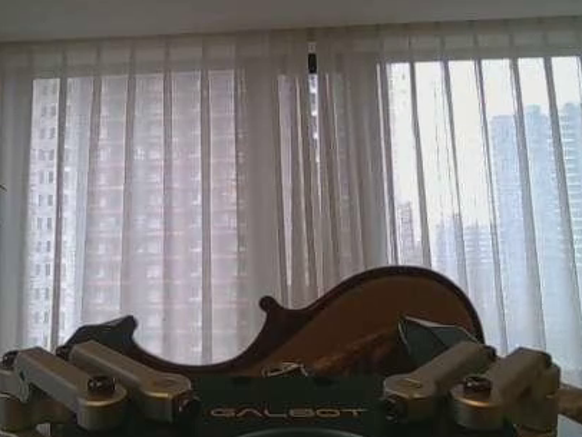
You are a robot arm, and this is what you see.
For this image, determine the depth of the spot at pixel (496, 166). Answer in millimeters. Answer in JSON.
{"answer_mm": 2903}

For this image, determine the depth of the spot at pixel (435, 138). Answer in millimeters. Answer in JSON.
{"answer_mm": 2927}

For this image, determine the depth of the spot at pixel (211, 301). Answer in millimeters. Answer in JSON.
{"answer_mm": 2767}

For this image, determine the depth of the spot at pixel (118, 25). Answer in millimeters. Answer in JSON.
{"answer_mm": 2604}

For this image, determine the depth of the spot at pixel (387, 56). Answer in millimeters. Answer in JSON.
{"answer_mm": 2982}

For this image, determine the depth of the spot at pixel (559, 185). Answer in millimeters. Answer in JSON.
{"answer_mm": 2880}

